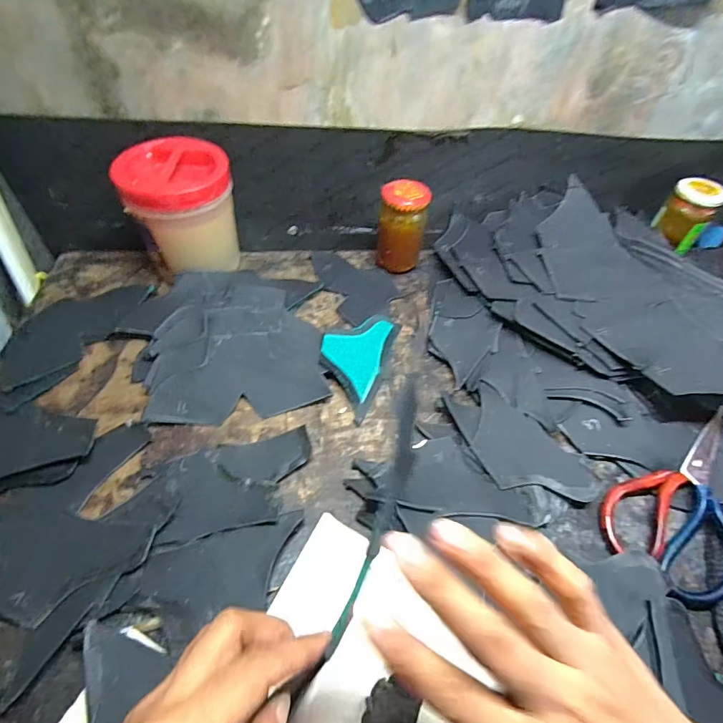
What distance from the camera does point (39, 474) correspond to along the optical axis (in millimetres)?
377

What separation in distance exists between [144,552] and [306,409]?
19.0cm

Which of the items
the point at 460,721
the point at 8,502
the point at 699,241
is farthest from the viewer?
the point at 699,241

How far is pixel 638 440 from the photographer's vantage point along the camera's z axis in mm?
425

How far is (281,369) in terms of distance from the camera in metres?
0.457

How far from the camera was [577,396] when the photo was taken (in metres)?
0.446

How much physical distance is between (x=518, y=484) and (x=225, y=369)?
312 mm

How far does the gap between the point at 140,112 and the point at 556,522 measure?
25.53 inches

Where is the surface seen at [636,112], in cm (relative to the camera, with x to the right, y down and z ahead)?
(35.3, -31.9, 54.6)

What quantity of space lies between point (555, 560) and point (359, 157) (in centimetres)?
53.4

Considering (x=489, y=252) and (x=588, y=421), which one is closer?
(x=588, y=421)

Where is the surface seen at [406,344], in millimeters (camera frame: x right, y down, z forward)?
(55, -20, 516)

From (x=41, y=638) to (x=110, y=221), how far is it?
0.540 metres

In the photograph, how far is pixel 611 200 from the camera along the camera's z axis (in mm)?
612

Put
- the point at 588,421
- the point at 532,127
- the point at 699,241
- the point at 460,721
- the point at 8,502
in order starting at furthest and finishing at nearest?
the point at 699,241 > the point at 532,127 > the point at 588,421 > the point at 8,502 > the point at 460,721

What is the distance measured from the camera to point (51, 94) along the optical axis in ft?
1.650

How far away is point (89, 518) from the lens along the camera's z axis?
362 mm

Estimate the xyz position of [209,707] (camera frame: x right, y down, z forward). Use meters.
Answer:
(-0.058, 0.132, 0.162)

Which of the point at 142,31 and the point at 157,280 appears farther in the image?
the point at 157,280

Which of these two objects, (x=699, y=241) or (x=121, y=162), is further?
(x=699, y=241)

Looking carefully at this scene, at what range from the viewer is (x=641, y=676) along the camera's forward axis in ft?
0.608

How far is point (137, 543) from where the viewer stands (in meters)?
0.341

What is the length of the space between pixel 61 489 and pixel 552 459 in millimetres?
455
